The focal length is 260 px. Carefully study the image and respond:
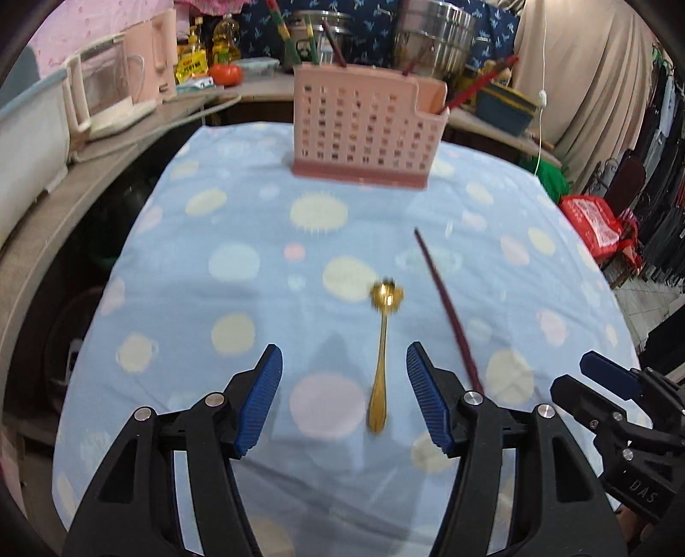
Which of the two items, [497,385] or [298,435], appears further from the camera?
[497,385]

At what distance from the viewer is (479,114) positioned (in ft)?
2.124

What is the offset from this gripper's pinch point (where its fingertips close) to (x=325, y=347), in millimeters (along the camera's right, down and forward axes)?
(-12, 15, 53)

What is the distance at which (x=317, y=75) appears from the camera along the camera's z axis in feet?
0.718

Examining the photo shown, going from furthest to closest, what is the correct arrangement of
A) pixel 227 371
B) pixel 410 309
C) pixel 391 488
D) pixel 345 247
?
pixel 345 247
pixel 410 309
pixel 227 371
pixel 391 488

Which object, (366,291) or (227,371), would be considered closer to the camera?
(227,371)

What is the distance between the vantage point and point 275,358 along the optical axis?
0.358 ft

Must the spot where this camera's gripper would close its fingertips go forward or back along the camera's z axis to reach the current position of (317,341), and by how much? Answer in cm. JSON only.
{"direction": "forward", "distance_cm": 5.6}

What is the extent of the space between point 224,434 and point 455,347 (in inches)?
7.13

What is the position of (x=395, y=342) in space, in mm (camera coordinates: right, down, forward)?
(39, 49, 192)

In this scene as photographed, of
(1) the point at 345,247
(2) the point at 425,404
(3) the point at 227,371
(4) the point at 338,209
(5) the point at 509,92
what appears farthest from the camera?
(5) the point at 509,92

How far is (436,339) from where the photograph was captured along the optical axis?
0.196m

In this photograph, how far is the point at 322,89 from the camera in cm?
23.5

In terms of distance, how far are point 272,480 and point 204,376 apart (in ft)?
0.277

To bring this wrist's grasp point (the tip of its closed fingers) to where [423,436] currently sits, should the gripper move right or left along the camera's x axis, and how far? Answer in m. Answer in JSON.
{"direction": "right", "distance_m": 0.054}

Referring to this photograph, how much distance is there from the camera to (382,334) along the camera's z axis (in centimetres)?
19.5

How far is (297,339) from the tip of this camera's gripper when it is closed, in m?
0.064

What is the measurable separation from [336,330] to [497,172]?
46.4cm

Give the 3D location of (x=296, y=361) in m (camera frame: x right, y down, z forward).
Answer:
(-0.032, 0.058, 0.174)

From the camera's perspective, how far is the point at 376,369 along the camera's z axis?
0.177 meters

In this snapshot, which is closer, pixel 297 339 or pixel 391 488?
pixel 391 488

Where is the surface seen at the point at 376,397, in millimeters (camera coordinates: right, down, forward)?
(22, 80, 163)

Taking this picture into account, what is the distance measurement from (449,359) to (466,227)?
0.176 metres

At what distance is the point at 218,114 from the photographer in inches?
24.07

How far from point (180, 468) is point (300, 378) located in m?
0.110

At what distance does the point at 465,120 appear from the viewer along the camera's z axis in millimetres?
583

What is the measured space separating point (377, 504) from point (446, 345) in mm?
130
